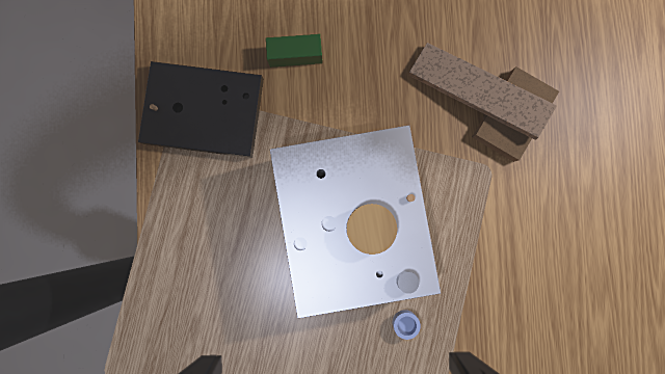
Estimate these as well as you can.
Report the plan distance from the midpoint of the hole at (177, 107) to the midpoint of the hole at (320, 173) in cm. 19.8
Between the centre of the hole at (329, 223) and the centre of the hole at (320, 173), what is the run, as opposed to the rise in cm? 5.4
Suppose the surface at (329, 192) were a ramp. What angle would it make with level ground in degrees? 0
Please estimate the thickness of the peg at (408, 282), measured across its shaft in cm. 2.2
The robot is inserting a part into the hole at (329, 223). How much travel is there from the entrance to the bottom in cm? 0.5
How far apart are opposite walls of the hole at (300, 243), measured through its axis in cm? 1.4
